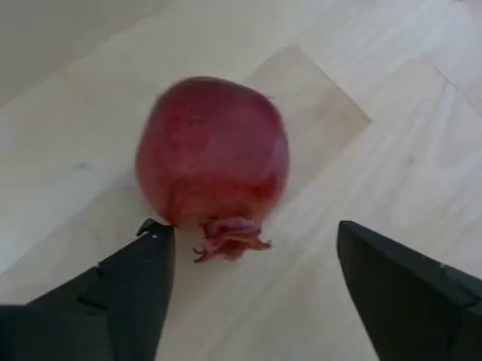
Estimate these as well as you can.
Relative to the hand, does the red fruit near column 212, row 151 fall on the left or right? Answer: Left, as far as I can tell.
